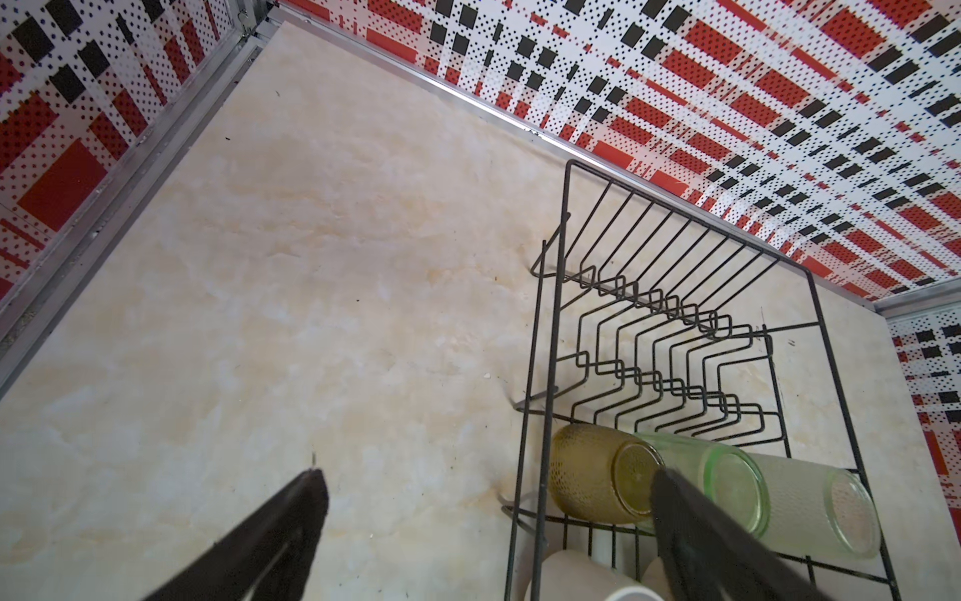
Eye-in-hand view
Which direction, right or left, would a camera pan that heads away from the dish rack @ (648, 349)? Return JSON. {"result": "left"}
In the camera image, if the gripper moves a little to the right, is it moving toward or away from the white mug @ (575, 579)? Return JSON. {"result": "toward"}
